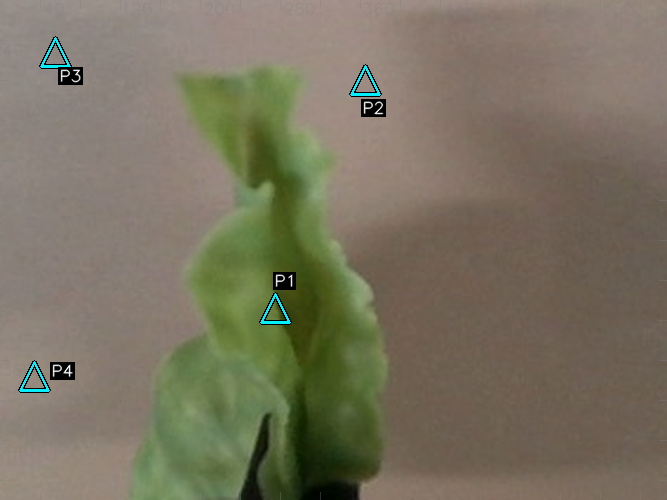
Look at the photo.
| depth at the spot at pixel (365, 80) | 217 millimeters |
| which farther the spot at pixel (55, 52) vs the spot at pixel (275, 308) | The spot at pixel (55, 52) |
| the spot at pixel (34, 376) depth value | 271 millimeters |
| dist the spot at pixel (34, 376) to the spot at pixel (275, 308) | 155 millimeters |
